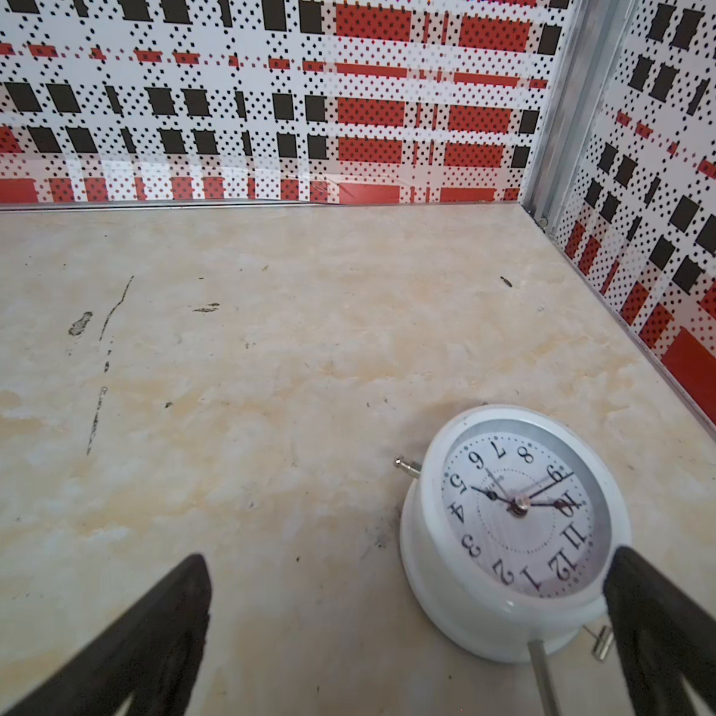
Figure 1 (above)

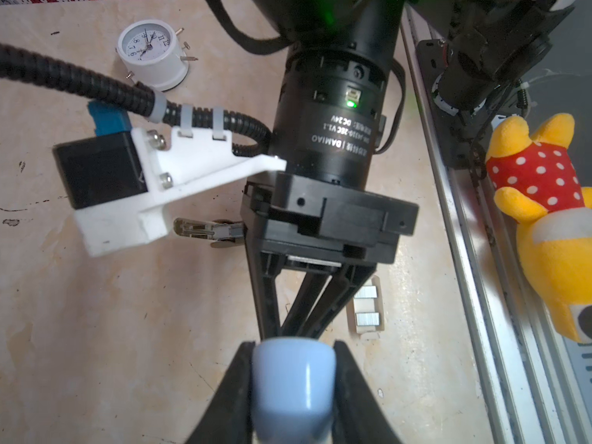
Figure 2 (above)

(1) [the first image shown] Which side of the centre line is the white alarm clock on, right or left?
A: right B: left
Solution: A
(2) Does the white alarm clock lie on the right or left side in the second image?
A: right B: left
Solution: B
